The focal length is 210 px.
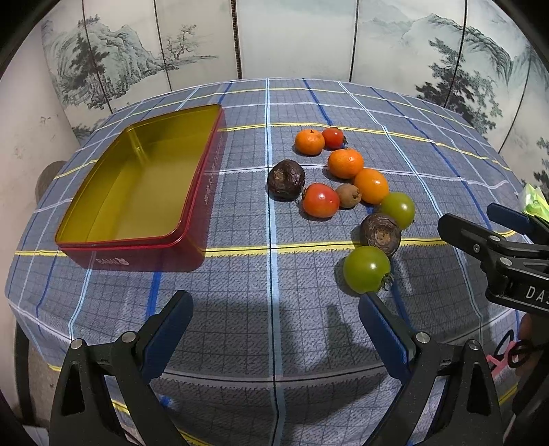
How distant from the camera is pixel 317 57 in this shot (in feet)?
2.17

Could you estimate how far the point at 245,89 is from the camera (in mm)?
441

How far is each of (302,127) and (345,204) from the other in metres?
0.17

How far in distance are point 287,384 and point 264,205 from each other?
161 millimetres

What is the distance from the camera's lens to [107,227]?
0.654 feet

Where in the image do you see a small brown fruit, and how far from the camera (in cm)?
(348, 196), 18.9 cm

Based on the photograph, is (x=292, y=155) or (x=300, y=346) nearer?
(x=300, y=346)

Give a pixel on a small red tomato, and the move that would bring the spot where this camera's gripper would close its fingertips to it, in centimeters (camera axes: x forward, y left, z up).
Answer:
[334,138], offset (12.0, -7.8, 15.8)

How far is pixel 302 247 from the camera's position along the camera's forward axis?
0.596ft

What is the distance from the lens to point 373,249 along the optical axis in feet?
0.47

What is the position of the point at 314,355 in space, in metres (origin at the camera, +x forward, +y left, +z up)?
(0.126, -0.027, -0.085)

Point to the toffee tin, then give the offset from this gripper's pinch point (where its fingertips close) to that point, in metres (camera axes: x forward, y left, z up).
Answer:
[192,192], offset (0.027, 0.065, 0.066)

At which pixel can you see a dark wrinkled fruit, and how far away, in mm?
(285,179), 200 mm

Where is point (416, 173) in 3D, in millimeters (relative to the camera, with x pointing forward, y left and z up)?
(244, -201, 85)

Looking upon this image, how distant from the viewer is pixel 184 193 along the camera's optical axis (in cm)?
22.5

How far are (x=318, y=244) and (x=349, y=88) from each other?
51.6 cm

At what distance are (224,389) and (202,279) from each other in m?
0.09

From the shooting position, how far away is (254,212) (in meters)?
0.21

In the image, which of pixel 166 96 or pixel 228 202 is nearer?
pixel 228 202

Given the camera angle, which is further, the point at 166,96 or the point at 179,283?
the point at 166,96

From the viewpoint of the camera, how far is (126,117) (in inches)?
16.76
